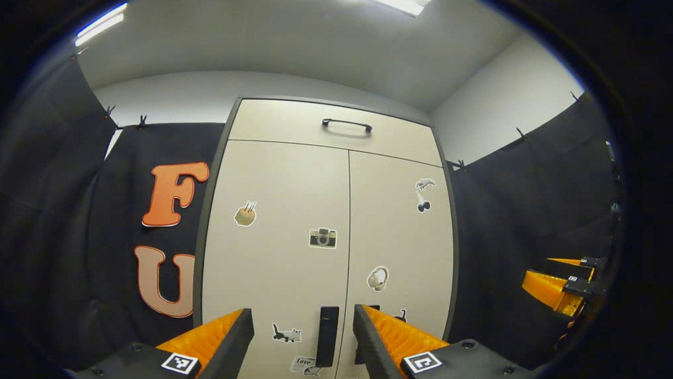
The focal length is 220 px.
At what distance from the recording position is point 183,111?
4.435 feet

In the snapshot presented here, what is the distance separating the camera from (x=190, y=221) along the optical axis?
662mm

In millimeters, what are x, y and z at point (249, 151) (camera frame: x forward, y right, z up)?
(394, -170, 89)

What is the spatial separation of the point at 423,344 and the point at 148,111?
7.383 feet

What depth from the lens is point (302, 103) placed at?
18.95 inches

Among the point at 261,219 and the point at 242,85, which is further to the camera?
the point at 242,85

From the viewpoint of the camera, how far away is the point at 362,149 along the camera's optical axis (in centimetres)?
45.2

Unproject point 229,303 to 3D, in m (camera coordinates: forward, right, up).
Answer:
(0.270, -0.172, -0.213)

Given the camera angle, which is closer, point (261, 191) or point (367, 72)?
point (261, 191)

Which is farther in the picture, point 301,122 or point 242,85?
point 242,85

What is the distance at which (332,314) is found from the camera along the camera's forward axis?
0.27m

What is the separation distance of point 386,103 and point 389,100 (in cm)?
9.2

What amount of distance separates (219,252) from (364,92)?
7.384 feet

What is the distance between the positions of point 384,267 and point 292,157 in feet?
0.96

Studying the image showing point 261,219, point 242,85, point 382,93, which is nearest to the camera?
point 261,219

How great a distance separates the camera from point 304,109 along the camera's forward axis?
47.3 centimetres

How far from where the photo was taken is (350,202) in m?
0.39

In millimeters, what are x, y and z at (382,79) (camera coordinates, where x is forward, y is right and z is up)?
(1932, 523, 1313)

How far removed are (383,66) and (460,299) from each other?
2173 mm

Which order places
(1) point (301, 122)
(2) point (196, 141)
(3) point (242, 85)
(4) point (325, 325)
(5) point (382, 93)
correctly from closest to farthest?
(4) point (325, 325), (1) point (301, 122), (2) point (196, 141), (3) point (242, 85), (5) point (382, 93)

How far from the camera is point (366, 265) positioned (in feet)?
1.15

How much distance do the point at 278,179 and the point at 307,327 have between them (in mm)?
309

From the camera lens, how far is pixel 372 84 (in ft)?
6.67
